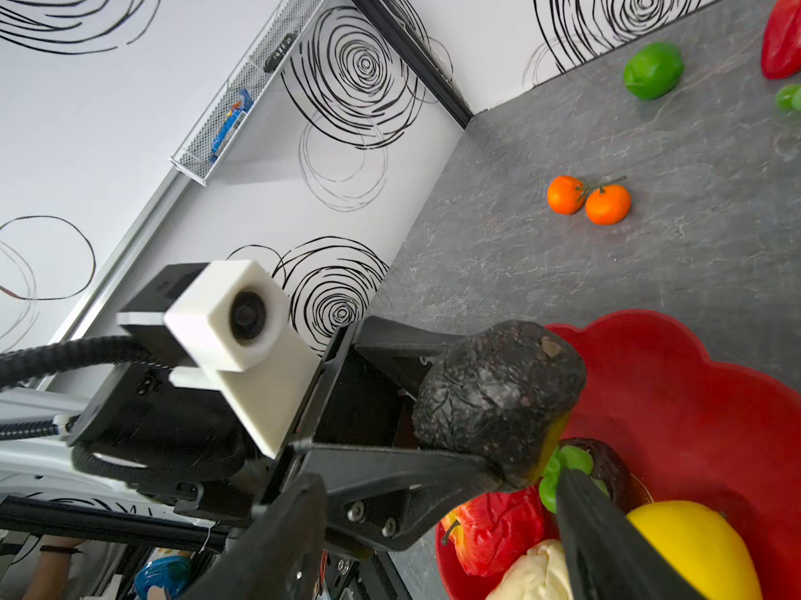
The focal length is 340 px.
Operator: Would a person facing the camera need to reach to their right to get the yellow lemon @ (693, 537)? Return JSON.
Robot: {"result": "no"}
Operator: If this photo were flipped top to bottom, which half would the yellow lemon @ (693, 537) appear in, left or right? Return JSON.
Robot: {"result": "right"}
